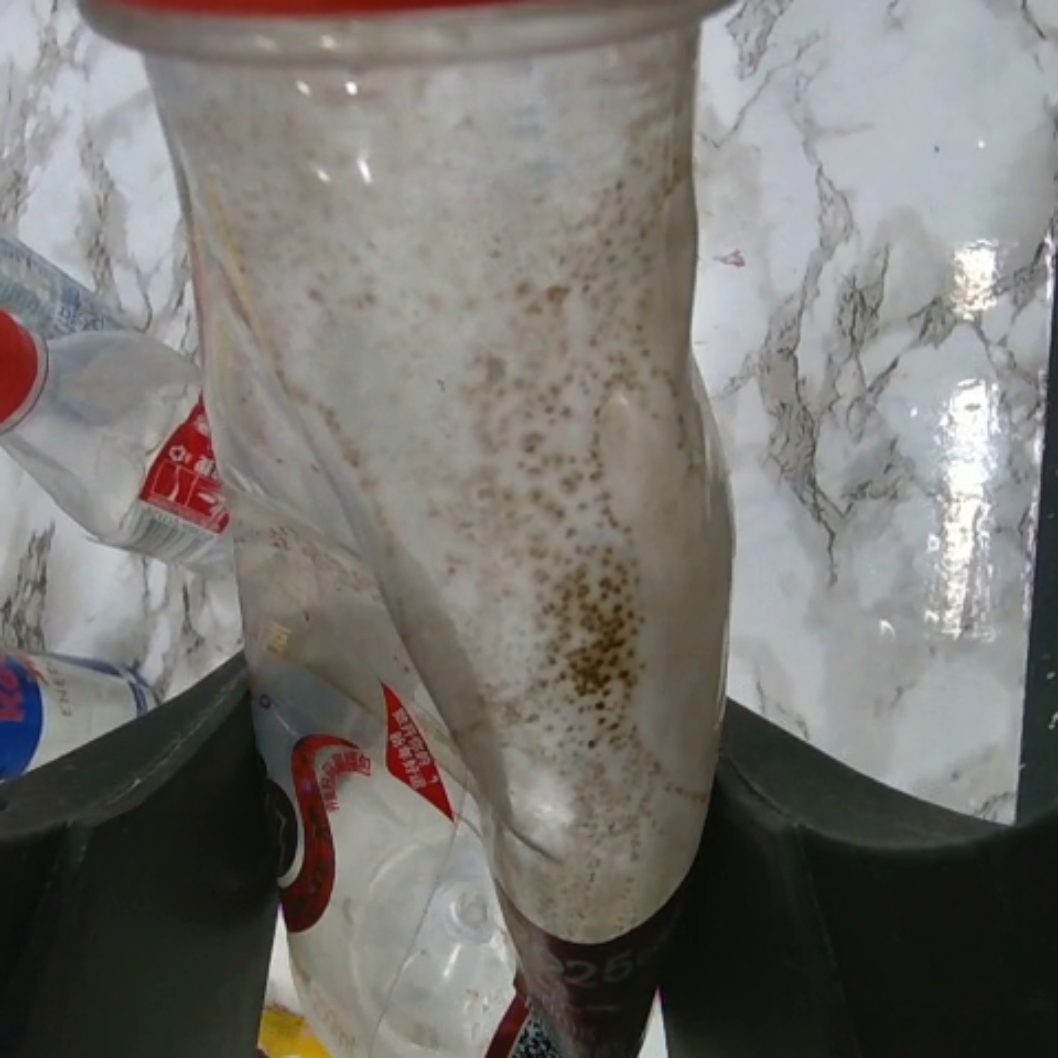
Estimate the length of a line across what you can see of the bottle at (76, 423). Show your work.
True span ≈ 5.0 cm
Endpoints: (38, 478), (138, 336)
Span in the image = √((138 - 38)² + (478 - 336)²) = 174 px
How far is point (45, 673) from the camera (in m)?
0.283
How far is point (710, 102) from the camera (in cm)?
34.0
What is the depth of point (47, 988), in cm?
6.3
